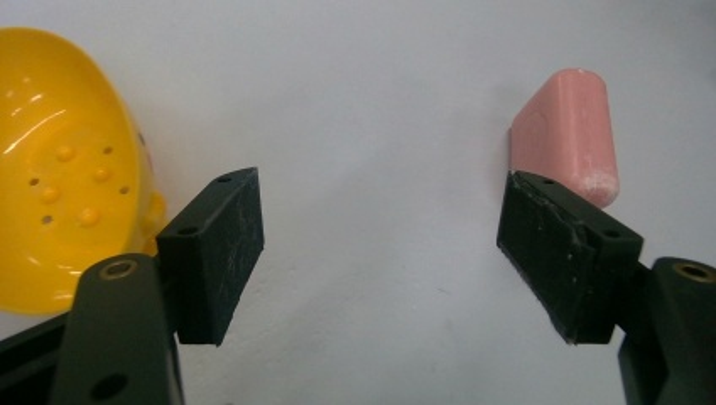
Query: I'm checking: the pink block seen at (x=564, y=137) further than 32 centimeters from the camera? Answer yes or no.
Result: no
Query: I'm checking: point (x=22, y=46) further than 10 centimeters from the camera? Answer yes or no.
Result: yes
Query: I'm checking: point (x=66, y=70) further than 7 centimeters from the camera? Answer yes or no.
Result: yes
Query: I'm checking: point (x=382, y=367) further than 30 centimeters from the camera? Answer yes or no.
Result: no
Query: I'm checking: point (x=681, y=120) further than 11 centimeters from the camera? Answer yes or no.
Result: yes
